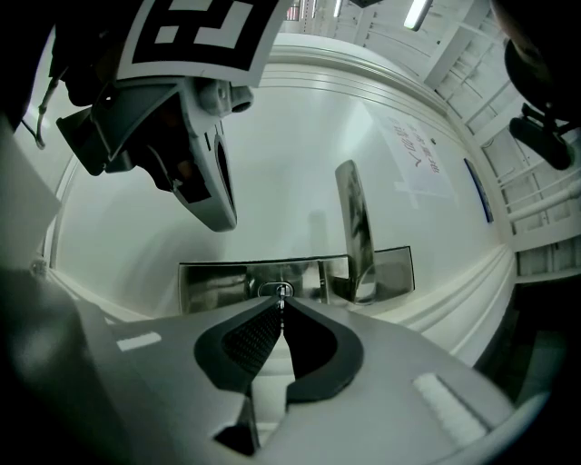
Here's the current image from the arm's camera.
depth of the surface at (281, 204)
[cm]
17.8 cm
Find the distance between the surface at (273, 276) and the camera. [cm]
14.7 cm
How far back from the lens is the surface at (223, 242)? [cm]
16.0 cm
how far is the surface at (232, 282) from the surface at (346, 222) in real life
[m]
0.137 m
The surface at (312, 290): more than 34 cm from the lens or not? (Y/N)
N
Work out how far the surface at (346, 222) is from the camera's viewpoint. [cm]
12.0 cm
